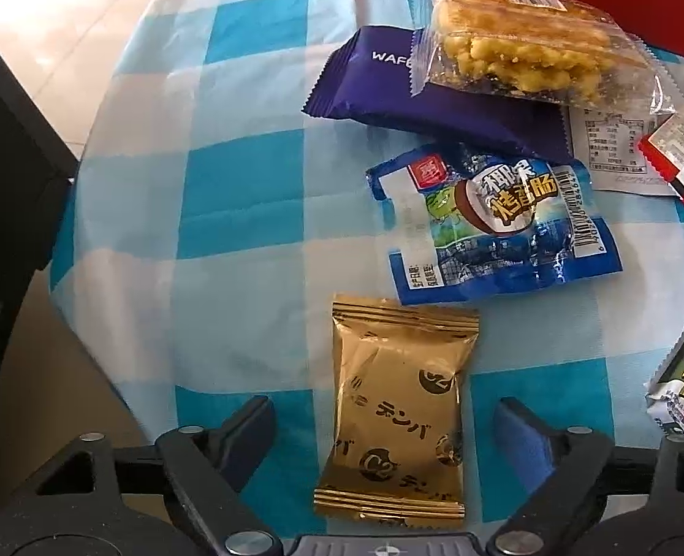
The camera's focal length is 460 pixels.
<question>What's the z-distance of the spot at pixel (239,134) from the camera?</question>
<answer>Around 0.193m.</answer>
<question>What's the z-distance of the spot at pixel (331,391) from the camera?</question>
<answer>Around 0.154m.</answer>
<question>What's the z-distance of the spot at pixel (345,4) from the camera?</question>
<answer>Around 0.216m.</answer>
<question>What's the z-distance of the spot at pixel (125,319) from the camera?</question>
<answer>Around 0.160m.</answer>
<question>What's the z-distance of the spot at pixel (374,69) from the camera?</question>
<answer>Around 0.168m.</answer>
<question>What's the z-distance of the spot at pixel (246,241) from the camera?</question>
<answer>Around 0.174m.</answer>
